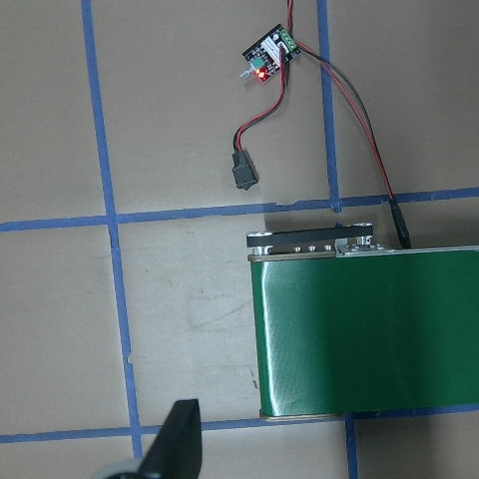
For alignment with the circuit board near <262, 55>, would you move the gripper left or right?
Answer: left
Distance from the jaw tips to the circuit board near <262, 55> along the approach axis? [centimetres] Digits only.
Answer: 33.7
